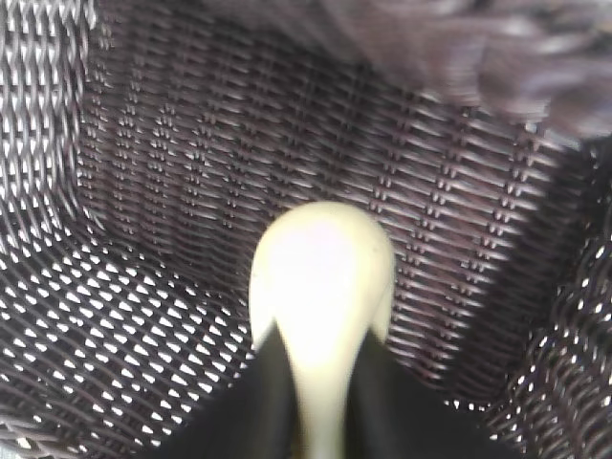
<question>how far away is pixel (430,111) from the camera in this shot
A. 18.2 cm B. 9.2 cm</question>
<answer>A. 18.2 cm</answer>
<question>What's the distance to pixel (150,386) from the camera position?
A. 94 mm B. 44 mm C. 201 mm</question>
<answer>C. 201 mm</answer>
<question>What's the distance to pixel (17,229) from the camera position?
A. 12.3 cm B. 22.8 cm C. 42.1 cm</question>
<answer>B. 22.8 cm</answer>
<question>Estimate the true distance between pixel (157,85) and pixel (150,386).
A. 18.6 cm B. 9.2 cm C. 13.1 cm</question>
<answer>C. 13.1 cm</answer>
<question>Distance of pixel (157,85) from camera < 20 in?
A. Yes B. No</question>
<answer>A. Yes</answer>
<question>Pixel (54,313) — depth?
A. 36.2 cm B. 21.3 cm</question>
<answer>B. 21.3 cm</answer>
